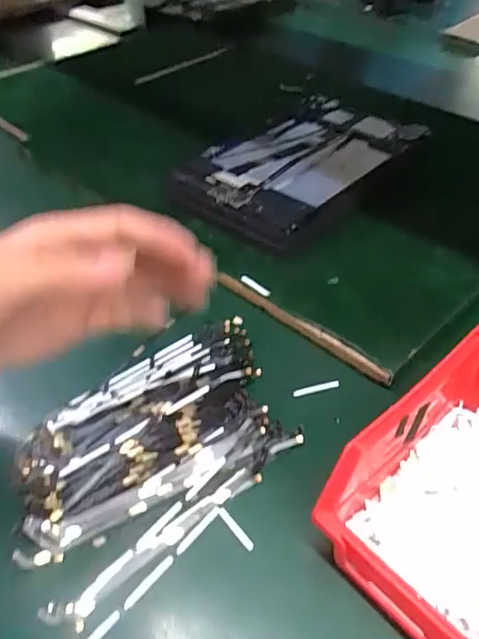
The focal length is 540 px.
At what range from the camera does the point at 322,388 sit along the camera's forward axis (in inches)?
14.41

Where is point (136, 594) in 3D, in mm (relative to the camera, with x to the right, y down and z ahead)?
(-52, 141, 279)

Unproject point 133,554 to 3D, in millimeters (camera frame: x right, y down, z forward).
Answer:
(-57, 128, 295)

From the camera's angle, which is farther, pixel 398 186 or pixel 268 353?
pixel 398 186

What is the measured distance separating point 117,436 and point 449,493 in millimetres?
197

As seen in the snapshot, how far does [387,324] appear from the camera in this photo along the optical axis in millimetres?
387

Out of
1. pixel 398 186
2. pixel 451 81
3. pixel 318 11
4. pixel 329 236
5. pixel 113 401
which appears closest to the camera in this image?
pixel 113 401

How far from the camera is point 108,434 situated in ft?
1.127

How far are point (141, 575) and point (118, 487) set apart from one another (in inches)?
2.09

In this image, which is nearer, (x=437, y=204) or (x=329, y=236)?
(x=329, y=236)

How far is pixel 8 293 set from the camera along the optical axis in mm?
233

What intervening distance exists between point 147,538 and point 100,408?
3.84 inches

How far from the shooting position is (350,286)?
0.417m

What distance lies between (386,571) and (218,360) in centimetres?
18.1

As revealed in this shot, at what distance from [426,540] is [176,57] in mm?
759

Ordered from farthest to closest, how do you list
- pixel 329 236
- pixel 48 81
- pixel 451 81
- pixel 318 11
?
pixel 318 11 → pixel 451 81 → pixel 48 81 → pixel 329 236

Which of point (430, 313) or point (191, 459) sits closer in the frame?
point (191, 459)

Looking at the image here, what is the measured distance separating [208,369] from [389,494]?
14.8cm

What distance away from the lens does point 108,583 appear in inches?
11.14

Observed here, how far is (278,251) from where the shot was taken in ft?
1.454

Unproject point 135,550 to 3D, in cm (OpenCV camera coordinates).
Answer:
(-5.6, 12.6, 29.6)

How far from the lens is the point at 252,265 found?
439 mm

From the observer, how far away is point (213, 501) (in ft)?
1.029
